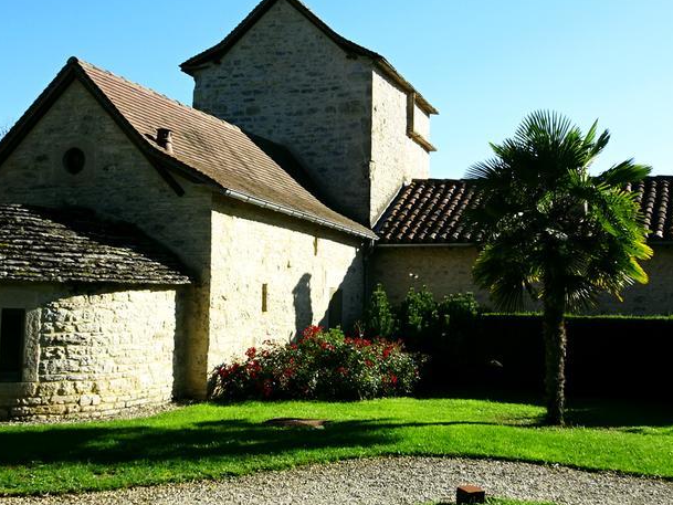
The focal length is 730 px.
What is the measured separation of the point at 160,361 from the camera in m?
14.0

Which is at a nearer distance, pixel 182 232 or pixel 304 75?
pixel 182 232

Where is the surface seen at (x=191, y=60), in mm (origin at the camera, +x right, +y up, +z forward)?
(-4521, 6016, 23221)

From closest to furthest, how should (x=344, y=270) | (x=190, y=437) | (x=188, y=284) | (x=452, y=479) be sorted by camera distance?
(x=452, y=479) < (x=190, y=437) < (x=188, y=284) < (x=344, y=270)

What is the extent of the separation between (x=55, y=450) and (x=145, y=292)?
4308mm

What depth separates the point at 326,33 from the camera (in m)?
22.1

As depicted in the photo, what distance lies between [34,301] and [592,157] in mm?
9690

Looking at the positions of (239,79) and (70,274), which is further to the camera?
(239,79)

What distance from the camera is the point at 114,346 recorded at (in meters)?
13.0

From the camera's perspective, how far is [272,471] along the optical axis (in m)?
8.82

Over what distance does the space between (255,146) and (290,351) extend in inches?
281

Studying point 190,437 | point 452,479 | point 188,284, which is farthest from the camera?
point 188,284

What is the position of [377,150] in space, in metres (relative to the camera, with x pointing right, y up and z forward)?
(1.24, 3.07, 22.16)

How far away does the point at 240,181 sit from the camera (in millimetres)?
15596

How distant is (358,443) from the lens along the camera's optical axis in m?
10.2

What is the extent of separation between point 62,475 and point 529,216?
8296mm

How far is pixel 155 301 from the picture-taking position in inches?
541

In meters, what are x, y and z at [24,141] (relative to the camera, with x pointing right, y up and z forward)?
(-6.71, 2.38, 16.09)

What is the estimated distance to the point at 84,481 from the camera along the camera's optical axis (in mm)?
8212

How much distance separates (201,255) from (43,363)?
359 centimetres

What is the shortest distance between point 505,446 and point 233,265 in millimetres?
7220

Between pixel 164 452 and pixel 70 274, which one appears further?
pixel 70 274

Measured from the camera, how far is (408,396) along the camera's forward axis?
53.1 feet
